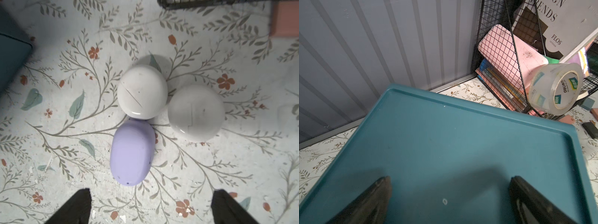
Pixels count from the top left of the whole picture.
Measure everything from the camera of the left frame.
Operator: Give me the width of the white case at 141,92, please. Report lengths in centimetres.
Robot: 4.8
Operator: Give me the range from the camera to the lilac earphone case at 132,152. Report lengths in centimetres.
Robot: 14.4
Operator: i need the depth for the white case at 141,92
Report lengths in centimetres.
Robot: 14.6
